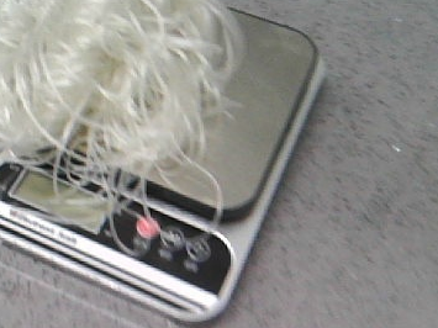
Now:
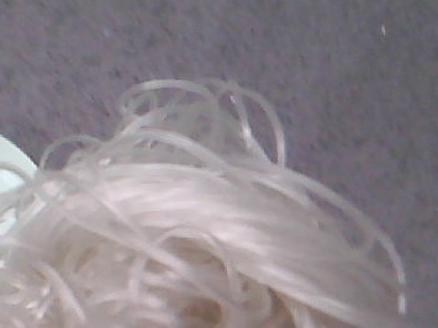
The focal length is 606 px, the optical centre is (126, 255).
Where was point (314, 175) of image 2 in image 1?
out of view
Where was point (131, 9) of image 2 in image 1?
out of view
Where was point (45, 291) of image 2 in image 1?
out of view
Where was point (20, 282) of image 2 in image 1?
out of view
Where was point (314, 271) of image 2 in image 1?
out of view
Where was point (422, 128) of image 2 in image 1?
out of view
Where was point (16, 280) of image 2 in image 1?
out of view
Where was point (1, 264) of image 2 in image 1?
out of view
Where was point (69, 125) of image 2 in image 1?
out of view
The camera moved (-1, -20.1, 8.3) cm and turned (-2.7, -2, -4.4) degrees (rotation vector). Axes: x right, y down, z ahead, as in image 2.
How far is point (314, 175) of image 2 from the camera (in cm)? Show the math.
Same point in image 1: out of view, so can't triangulate
Depth by eye: about 37.0 cm
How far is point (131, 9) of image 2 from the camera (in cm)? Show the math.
Same point in image 1: out of view, so can't triangulate
Depth by eye: about 42.0 cm
